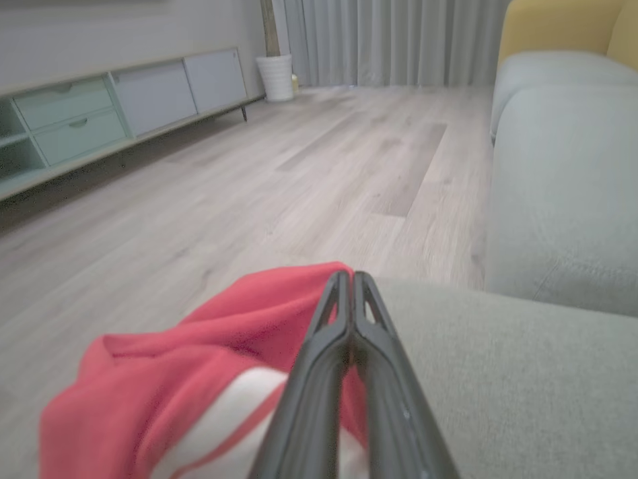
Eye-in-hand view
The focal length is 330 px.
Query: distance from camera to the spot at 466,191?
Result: 124.7 centimetres
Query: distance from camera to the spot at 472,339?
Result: 24.4 centimetres
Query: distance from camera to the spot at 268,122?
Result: 251.8 centimetres
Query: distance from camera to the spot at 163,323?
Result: 84.9 centimetres
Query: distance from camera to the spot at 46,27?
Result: 170.5 centimetres
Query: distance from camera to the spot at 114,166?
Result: 200.4 centimetres
